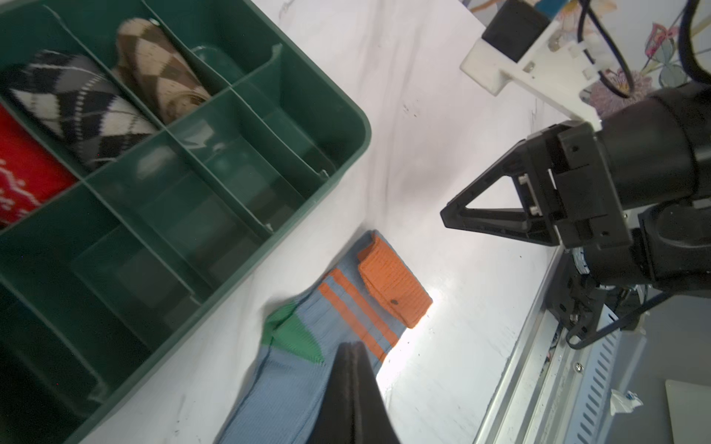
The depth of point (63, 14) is 184 millimeters.
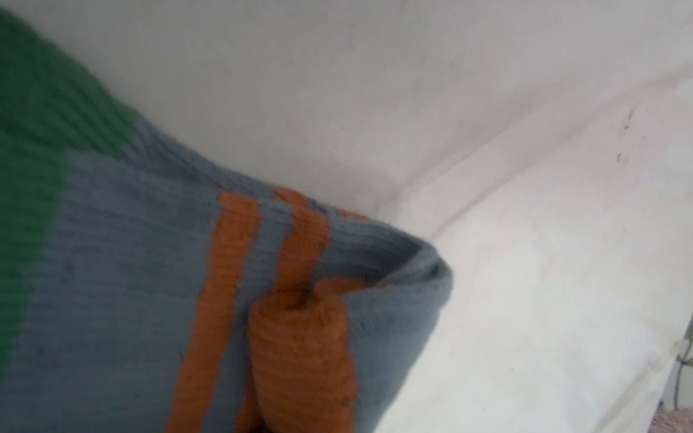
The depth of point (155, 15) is 65 millimeters.
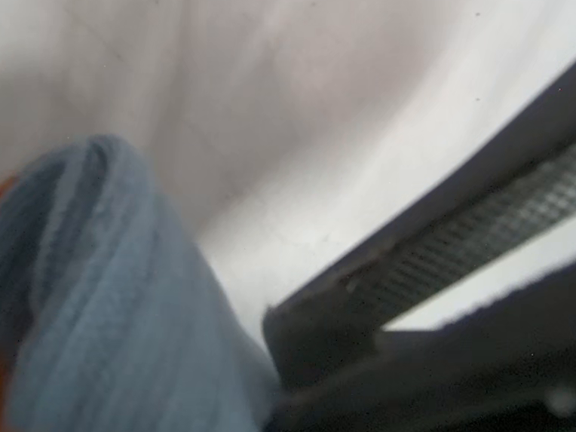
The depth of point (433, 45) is 145 millimeters.
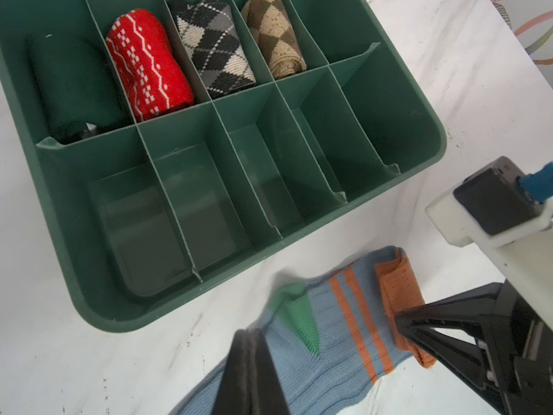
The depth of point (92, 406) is 193 millimeters.
